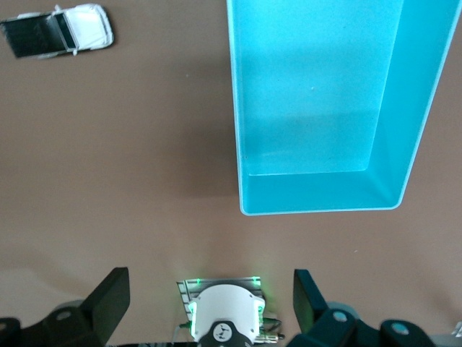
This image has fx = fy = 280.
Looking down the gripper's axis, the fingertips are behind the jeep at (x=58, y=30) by 0.226 meters.
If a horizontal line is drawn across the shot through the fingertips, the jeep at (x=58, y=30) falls above it.
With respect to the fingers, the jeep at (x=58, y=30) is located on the left.
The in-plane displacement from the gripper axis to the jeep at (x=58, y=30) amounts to 0.214 meters left and 0.223 meters up.
